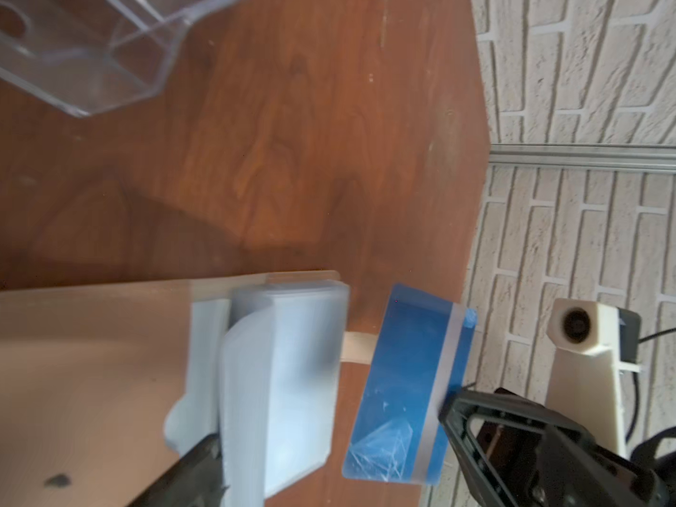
Reaching the open tan leather card holder @ (60, 362) means the fingers travel 9.4 cm left, 2.2 cm up and 0.7 cm forward.
The side-to-side move that centers the gripper on the thin blue plastic credit card @ (406, 381) is 1.1 cm right.
Along the gripper's pointing direction, the thin blue plastic credit card @ (406, 381) lies ahead of the fingertips by 6.1 cm.
